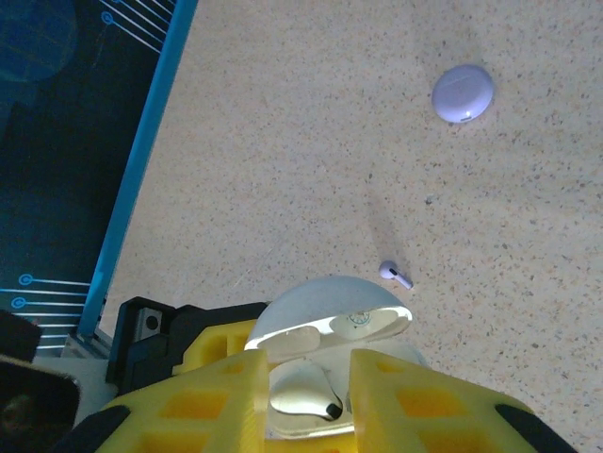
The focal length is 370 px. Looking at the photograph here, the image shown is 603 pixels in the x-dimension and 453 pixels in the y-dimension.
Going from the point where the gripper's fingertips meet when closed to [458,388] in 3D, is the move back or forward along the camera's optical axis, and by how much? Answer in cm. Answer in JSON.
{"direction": "back", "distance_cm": 2.5}

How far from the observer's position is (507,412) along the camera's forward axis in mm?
60

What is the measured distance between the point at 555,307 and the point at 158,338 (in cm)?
26.4

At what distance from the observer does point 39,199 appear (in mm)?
558

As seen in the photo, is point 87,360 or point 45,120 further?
point 45,120

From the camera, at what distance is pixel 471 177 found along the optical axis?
0.309m

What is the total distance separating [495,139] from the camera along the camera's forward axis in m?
0.305

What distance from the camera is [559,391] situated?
0.818 ft

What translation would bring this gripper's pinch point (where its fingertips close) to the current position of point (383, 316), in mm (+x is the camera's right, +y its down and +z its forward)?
(20, -11, 6)

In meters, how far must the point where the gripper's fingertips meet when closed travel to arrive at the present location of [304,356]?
0.012

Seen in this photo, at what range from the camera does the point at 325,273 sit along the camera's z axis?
370 mm

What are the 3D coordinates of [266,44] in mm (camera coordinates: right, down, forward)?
(-49, -247, 489)

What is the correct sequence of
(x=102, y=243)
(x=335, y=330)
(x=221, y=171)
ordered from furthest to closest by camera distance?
(x=102, y=243) → (x=221, y=171) → (x=335, y=330)

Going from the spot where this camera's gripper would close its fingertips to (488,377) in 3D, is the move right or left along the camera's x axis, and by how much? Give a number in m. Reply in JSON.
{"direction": "right", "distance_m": 0.138}

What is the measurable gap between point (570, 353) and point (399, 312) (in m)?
0.227

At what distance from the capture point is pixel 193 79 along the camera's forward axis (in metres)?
0.569

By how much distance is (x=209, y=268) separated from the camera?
1.526ft

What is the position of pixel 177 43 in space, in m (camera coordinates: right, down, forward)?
(-0.217, -0.322, 0.633)

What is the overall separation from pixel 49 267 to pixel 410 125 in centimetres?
58.4

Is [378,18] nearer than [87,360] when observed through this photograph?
No

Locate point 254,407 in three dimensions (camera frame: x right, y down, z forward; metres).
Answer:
(-0.010, 0.035, 0.073)

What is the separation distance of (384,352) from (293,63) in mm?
426

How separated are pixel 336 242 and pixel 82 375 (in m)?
0.265

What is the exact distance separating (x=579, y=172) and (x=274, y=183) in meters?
0.288

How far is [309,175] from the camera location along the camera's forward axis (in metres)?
0.405

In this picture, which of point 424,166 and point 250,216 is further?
point 250,216

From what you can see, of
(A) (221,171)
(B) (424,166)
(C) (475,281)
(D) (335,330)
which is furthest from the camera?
(A) (221,171)
